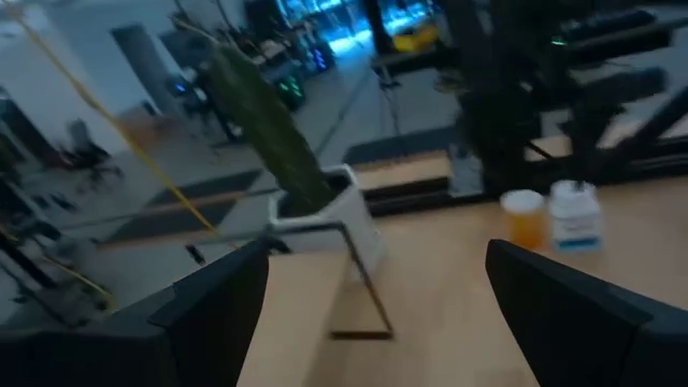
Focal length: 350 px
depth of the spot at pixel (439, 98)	3.38 meters.
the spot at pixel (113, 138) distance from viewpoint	5.27 meters.
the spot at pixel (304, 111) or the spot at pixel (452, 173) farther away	The spot at pixel (304, 111).
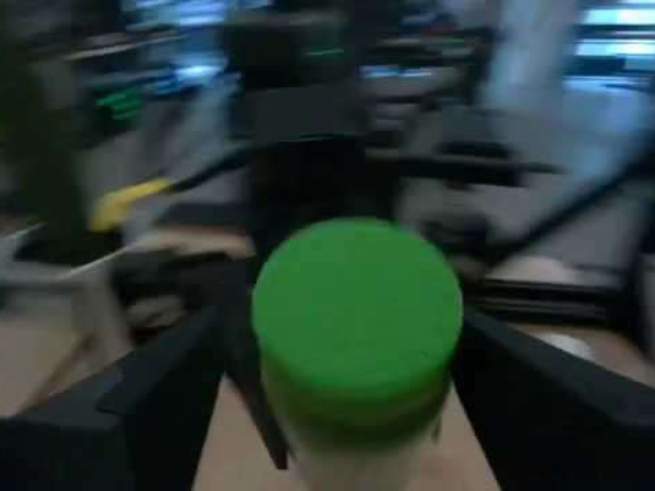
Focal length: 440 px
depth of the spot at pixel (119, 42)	3.79 meters.
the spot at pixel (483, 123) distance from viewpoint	1.18 meters.
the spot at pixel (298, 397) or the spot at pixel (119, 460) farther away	The spot at pixel (298, 397).
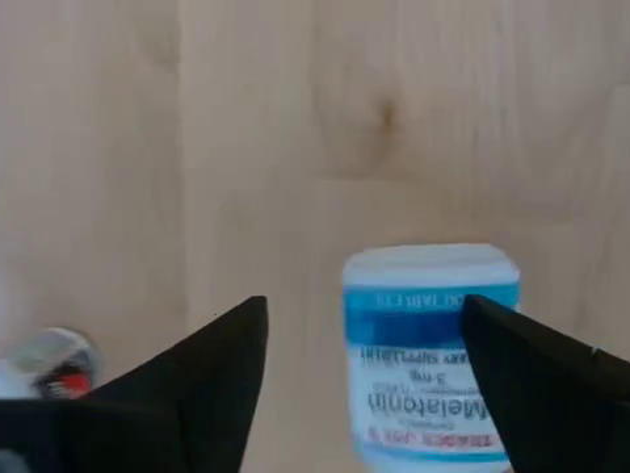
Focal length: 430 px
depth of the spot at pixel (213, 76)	0.14 meters.
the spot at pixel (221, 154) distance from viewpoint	0.15 meters.
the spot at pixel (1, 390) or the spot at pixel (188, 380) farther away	The spot at pixel (1, 390).
